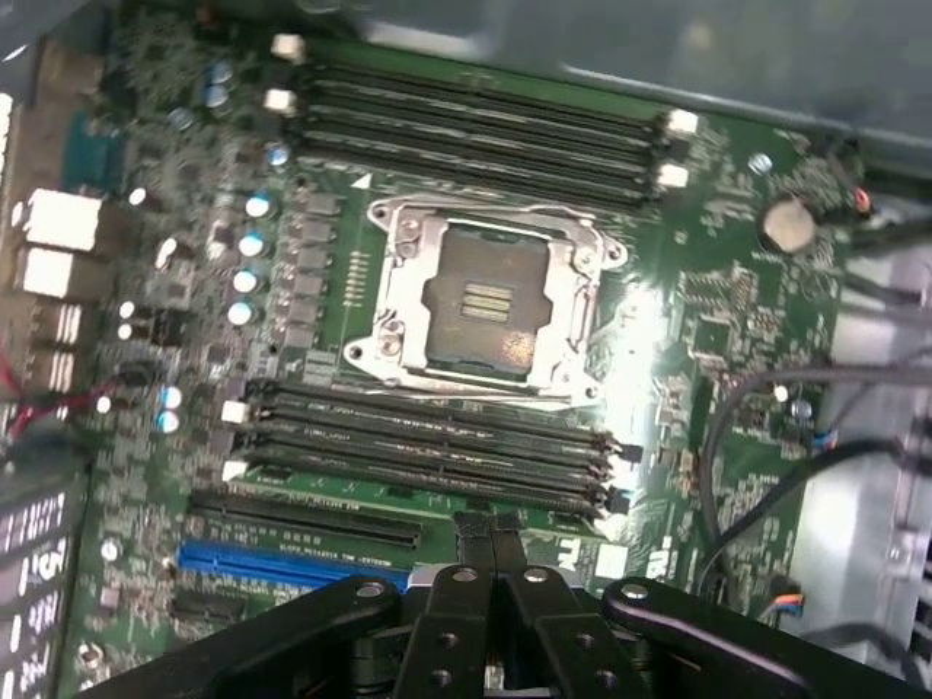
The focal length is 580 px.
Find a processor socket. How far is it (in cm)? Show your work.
Location: (487, 290)
Endpoints: (475, 397), (494, 206)
Span in pixels = sqrt((494 - 475)^2 + (397 - 206)^2) = 192 px
Real span: about 7.6 cm
Depth = focal length * real span / span in pixels = 580 * 7.6 / 192 = 23.0 cm
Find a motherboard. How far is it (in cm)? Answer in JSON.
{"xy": [425, 290], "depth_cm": 22.3}
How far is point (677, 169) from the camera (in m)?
0.21
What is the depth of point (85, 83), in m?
0.20
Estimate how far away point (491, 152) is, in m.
0.22
